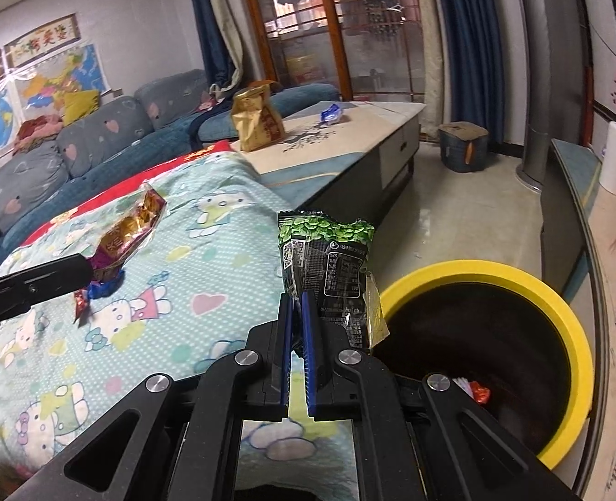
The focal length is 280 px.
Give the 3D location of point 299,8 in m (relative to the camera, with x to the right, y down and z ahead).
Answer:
(-0.042, -2.186, 1.882)

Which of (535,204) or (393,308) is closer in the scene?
(393,308)

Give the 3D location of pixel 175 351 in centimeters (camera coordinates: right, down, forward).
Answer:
(-11.2, 8.8, 21.3)

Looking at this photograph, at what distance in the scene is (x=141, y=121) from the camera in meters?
2.214

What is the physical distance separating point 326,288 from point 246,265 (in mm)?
169

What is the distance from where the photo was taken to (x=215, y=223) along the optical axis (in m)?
0.357

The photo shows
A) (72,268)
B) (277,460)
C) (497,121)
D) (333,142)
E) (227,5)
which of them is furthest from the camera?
(227,5)

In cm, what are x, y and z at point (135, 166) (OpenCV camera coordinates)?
(-126.6, -60.3, 173.8)

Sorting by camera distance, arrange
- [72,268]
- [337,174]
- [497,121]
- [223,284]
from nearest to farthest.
[72,268] → [223,284] → [337,174] → [497,121]

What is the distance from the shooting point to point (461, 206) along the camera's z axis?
1.242 meters

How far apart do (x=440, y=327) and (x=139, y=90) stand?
324.3 cm

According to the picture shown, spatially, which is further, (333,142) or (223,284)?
(333,142)

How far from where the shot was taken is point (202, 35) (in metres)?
2.054

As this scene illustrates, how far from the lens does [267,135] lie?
3.463 ft

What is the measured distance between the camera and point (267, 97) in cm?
102.2

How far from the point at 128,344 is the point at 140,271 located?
0.382 feet

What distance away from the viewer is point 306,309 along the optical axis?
4.18 inches

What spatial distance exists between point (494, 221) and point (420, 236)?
0.398m

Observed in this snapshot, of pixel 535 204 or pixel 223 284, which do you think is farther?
pixel 535 204

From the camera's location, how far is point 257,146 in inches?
42.15

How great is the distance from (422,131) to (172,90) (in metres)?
2.466

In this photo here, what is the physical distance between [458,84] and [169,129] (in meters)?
2.285

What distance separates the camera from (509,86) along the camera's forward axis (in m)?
1.263
